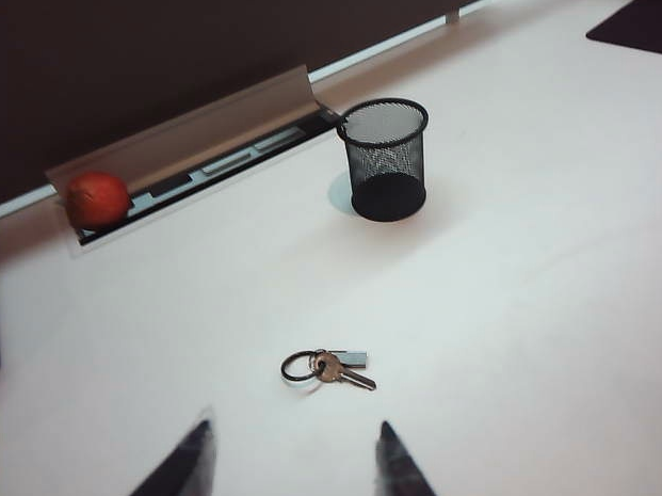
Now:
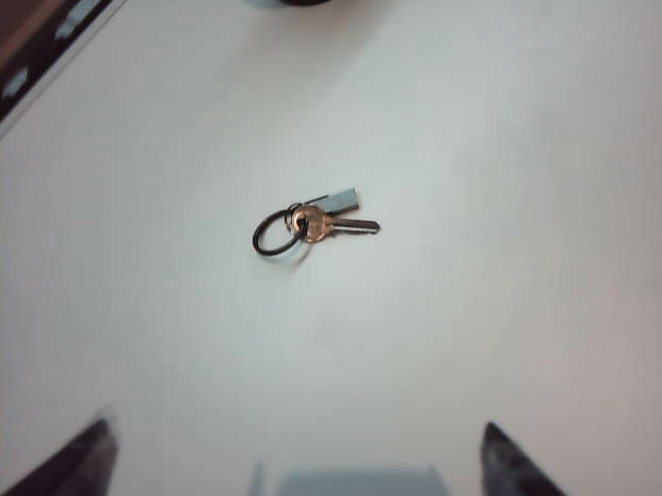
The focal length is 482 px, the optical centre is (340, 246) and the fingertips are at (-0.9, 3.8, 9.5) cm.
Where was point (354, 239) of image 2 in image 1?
[355, 389]
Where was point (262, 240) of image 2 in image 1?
[288, 367]
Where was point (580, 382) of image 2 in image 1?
out of view
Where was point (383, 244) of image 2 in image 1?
[374, 399]
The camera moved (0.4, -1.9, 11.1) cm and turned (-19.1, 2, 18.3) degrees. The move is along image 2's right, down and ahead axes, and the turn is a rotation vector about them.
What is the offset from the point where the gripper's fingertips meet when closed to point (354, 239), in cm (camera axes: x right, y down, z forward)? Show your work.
Match in image 1: (355, 389)
Lens distortion: small
Without the rotation = (355, 389) rotated by (19.1, -2, -18.3) degrees = (355, 218)
Disparity in y = 218 - 239 = -21 px
Pixels from centre = 218 - 246 = -28 px
Depth = (focal length · move down - pixels from centre · move ahead) / disparity = (482 · (-1.9) - (-28) · 11.1) / (-21) = (-915.8 - (-310.8)) / (-21) = -605 / (-21) = 28.8 cm
Right of the camera = (x - centre x) · depth / focal length = (354 - 340) · 28.8 / 482 = 0.8 cm
Down from the camera = (y - centre y) · depth / focal length = (239 - 246) · 28.8 / 482 = -0.4 cm
From the fingertips = (right, down, depth) - fingertips = (0.8, -0.4, 28.8) - (-0.9, 3.8, 9.5) = (1.7, -4.2, 19.3) cm
If I closed now, would that point be between the fingertips? no
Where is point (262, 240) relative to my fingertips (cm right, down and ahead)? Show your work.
Match in image 1: (288, 367)
Lens distortion: small
Without the rotation = (288, 367) rotated by (19.1, -2, -18.3) degrees = (287, 219)
Disparity in x = 287 - 262 = 25 px
Pixels from centre = 287 - 340 = -53 px
Depth = (focal length · move right - pixels from centre · move ahead) / disparity = (482 · 0.4 - (-53) · 11.1) / 25 = (192.8 - (-588.3)) / 25 = 781.1 / 25 = 31.2 cm
Right of the camera = (x - centre x) · depth / focal length = (262 - 340) · 31.2 / 482 = -5.0 cm
Down from the camera = (y - centre y) · depth / focal length = (240 - 246) · 31.2 / 482 = -0.4 cm
From the fingertips = (right, down, depth) - fingertips = (-5.0, -0.4, 31.2) - (-0.9, 3.8, 9.5) = (-4.1, -4.2, 21.7) cm
If I closed now, would that point be between the fingertips? no
